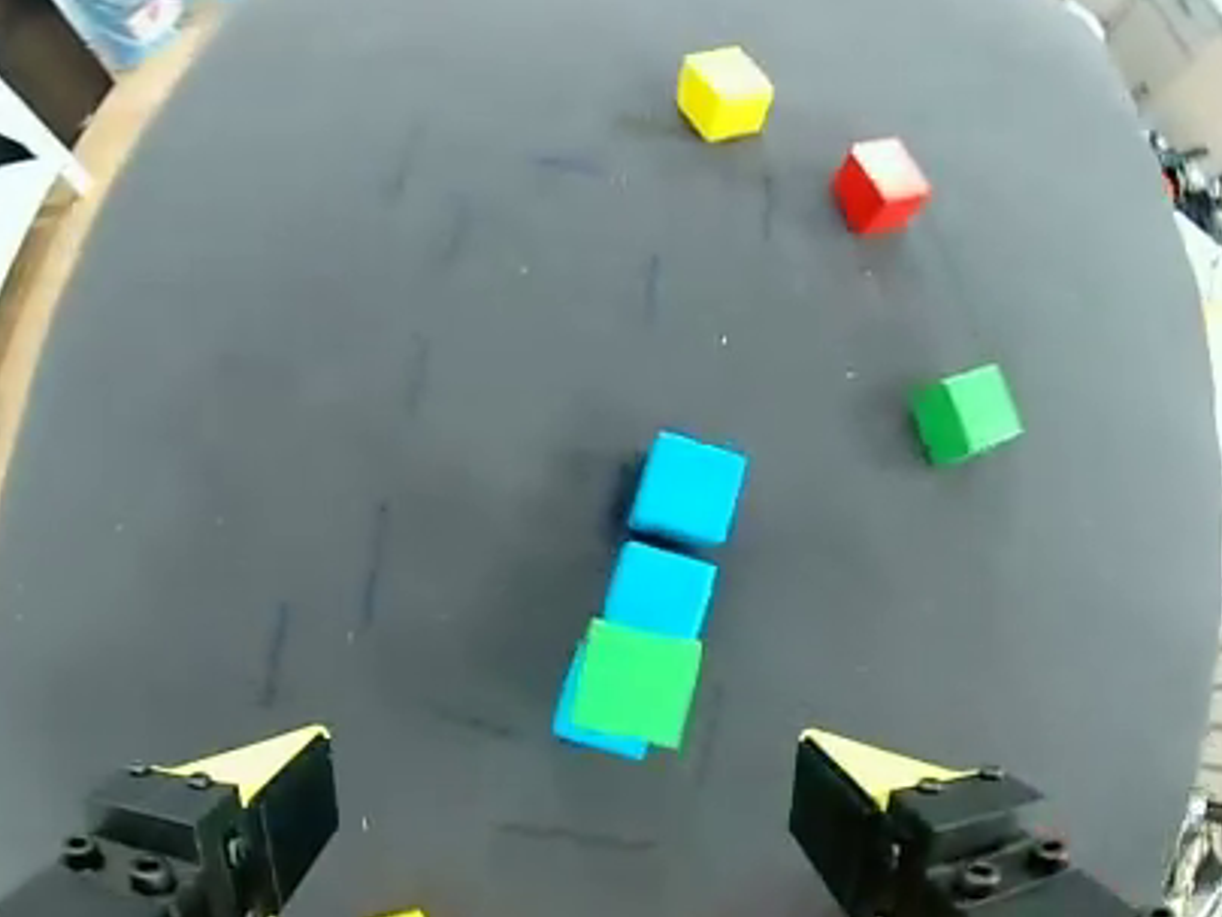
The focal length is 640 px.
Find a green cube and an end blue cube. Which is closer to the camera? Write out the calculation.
Green cube: at (636, 673), depth ~ 16.4 cm
End blue cube: at (691, 479), depth ~ 20.1 cm
Comparison: 16.4 < 20.1
Answer: green cube
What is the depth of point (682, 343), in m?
0.240
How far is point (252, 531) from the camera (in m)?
0.228
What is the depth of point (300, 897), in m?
0.205
